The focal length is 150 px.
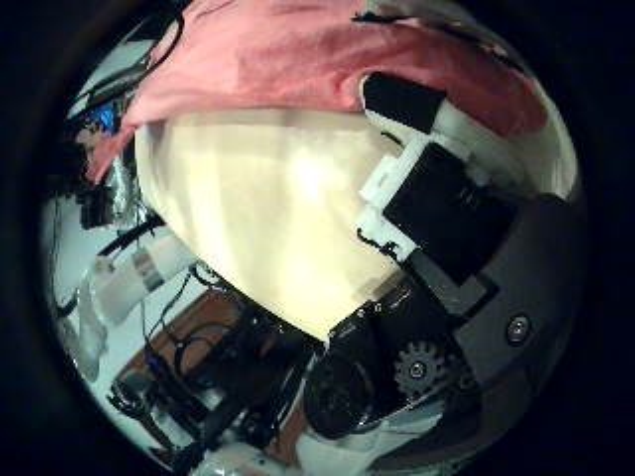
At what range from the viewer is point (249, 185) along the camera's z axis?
10.3 centimetres

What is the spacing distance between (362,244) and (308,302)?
0.280 ft

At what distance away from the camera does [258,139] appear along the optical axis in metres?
0.083

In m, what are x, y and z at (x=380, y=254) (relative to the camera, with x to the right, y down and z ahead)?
(0.040, 0.012, 0.084)

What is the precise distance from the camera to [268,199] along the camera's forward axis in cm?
10.1

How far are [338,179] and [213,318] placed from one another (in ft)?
5.561

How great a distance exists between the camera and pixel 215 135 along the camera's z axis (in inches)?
3.76

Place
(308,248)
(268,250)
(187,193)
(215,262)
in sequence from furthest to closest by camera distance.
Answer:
1. (215,262)
2. (187,193)
3. (268,250)
4. (308,248)

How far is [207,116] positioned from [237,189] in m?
0.077

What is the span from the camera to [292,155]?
3.13 inches

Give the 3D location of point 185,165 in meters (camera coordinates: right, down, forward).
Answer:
(-0.151, -0.081, 0.133)

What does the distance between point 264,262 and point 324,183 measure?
95 mm

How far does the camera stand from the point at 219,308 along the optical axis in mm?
1265

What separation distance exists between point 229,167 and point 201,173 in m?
0.052

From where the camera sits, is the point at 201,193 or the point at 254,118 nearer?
the point at 254,118

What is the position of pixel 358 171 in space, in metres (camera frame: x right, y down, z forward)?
(0.022, -0.031, 0.069)

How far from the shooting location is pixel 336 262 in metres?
0.101

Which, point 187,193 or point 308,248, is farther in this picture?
point 187,193

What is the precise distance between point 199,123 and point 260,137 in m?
0.087

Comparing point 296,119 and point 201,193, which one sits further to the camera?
point 201,193

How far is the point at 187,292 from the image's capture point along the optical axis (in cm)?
121.0

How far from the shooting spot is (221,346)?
0.204 metres

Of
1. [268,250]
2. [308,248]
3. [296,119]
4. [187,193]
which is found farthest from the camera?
[187,193]
